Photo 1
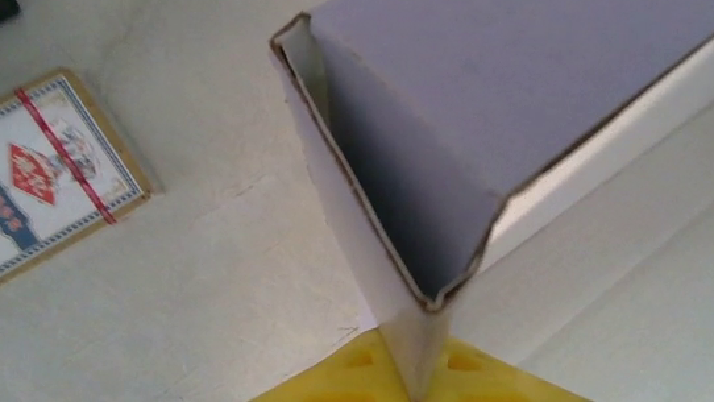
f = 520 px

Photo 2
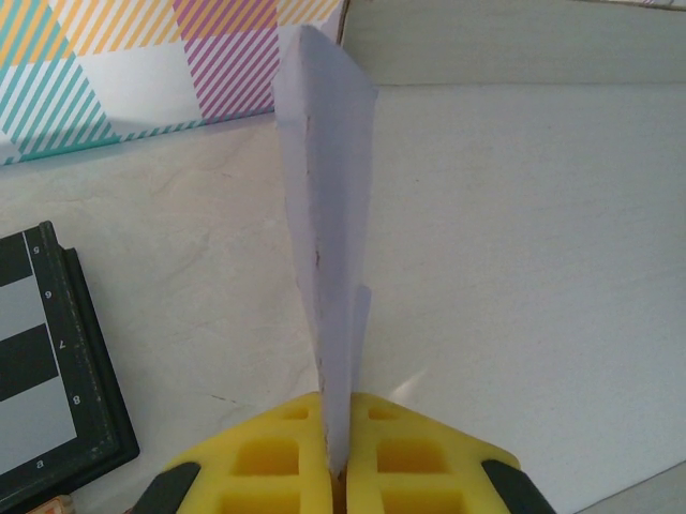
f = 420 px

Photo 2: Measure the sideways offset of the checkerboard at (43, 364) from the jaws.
Left 18.5 cm.
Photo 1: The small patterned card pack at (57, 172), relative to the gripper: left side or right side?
Left.
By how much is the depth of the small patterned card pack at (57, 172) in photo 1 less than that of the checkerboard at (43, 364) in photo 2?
7.0 cm.
